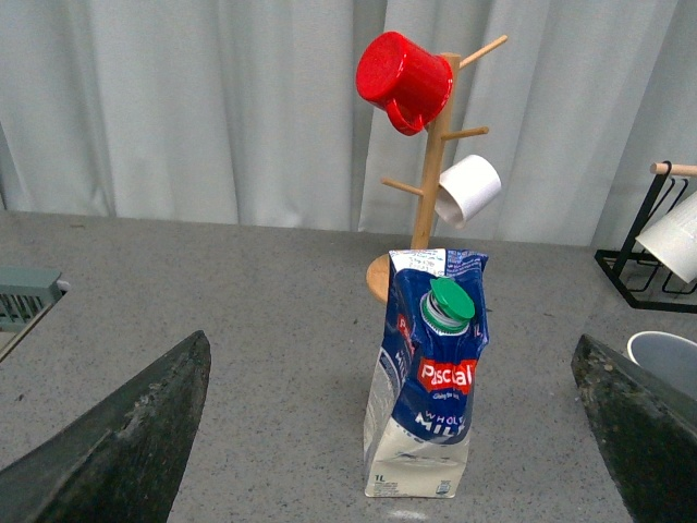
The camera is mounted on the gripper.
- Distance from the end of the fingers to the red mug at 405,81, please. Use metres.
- 0.350 metres
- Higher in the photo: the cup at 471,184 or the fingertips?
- the cup at 471,184
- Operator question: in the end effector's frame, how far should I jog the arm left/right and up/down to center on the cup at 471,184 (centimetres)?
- 13.6 centimetres to the right, 10.5 centimetres down
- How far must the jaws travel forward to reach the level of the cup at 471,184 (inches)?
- 16.4 inches
